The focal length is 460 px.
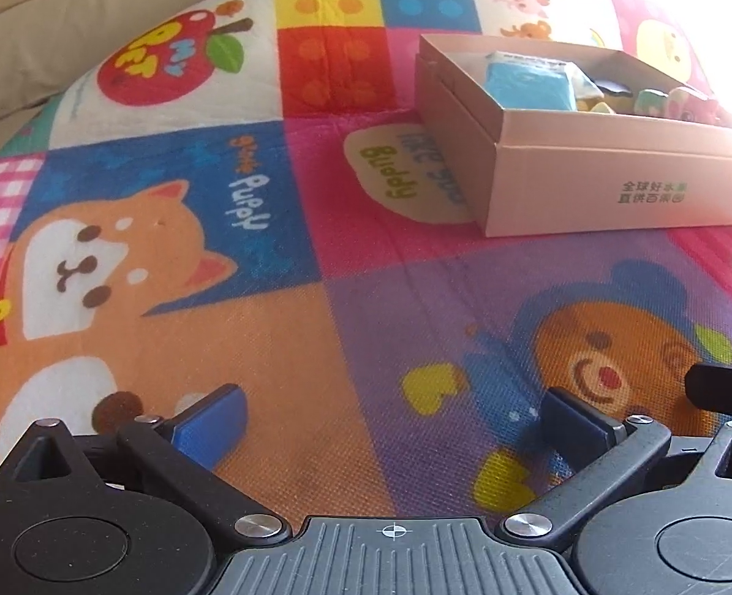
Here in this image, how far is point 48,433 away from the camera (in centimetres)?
8.2

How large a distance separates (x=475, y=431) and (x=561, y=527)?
0.089m

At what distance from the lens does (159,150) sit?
0.312 meters

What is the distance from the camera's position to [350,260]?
8.72 inches

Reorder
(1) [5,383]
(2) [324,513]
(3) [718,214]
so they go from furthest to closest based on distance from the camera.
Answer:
(3) [718,214] → (1) [5,383] → (2) [324,513]

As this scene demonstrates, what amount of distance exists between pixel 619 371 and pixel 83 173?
0.359 metres

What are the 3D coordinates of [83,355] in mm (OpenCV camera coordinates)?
(-129, 27, 180)

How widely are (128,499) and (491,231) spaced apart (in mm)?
204

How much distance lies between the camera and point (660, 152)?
198 millimetres

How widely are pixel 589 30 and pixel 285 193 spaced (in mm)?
421

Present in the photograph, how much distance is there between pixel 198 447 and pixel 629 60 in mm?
438

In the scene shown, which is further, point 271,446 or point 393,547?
point 271,446

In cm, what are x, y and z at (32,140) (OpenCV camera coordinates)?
(-28.5, -12.8, 29.4)

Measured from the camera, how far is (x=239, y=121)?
339mm

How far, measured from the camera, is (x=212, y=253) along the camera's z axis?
0.755 ft

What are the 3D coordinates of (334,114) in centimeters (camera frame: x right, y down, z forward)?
(-2.7, -15.1, 35.8)

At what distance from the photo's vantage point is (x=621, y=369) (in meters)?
0.163

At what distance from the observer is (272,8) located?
35.6cm

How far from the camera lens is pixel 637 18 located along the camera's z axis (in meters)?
0.433

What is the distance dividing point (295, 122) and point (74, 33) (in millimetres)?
901

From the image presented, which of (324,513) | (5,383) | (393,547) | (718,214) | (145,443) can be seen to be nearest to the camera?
(393,547)

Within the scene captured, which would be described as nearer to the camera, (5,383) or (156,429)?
(156,429)
